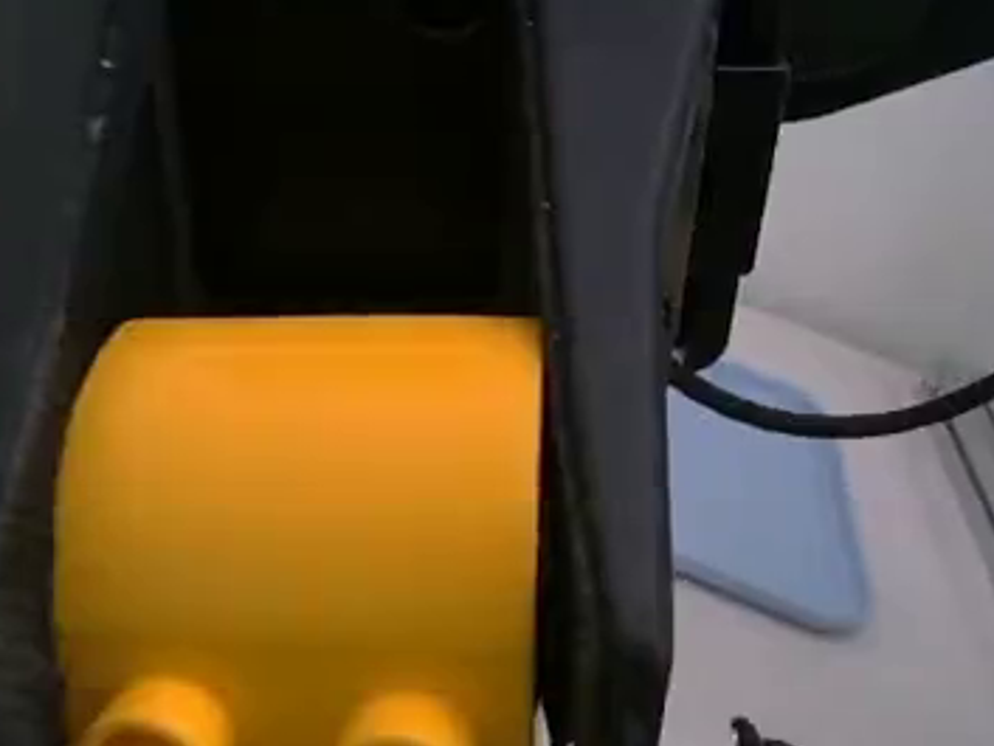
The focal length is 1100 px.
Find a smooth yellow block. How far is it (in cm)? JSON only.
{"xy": [302, 522], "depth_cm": 6.6}
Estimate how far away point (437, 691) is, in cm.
6.6
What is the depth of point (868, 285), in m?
0.879
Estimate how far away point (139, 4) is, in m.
0.099
